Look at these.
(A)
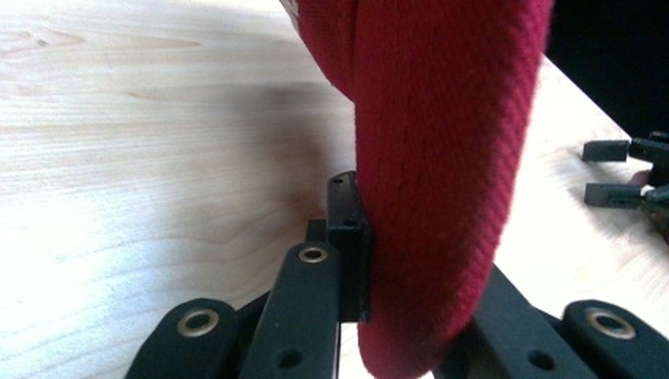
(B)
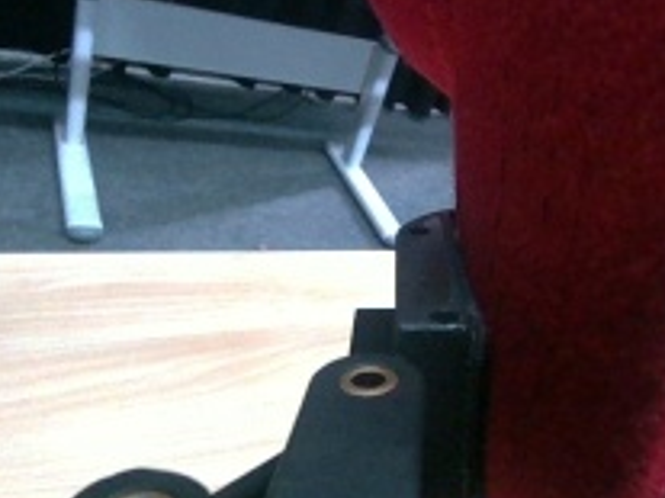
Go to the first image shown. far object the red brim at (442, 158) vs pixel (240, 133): Pixel (240, 133).
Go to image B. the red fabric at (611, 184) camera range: 5.5 cm.
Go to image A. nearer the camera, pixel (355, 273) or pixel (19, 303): Pixel (355, 273).
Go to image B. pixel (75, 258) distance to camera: 48.5 cm.
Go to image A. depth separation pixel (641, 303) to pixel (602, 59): 75.3 cm.
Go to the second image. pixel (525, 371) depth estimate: 7.0 cm.
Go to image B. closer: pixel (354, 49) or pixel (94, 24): Pixel (94, 24).
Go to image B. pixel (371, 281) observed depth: 56.3 cm.
